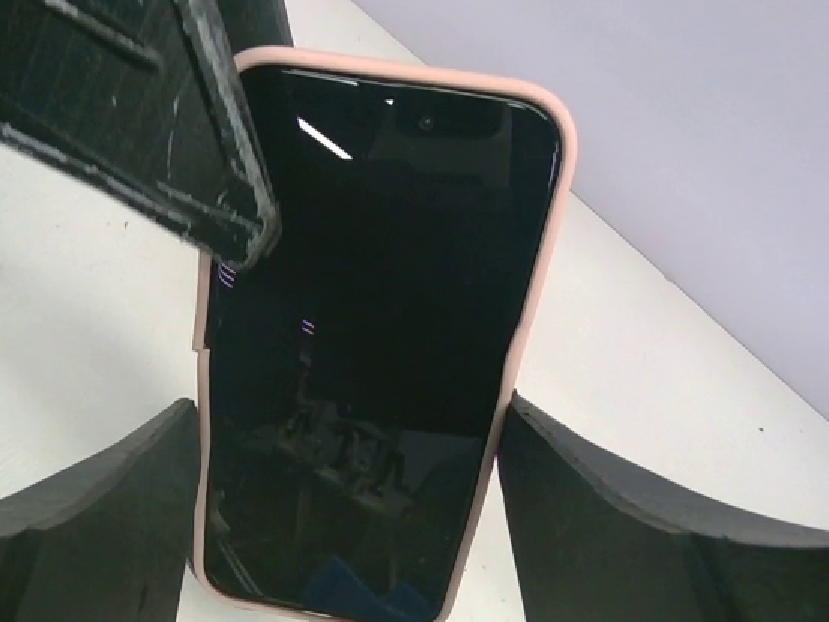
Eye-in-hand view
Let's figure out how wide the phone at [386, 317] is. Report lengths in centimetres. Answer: 7.4 cm.
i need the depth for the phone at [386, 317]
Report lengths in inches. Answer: 5.1 in.
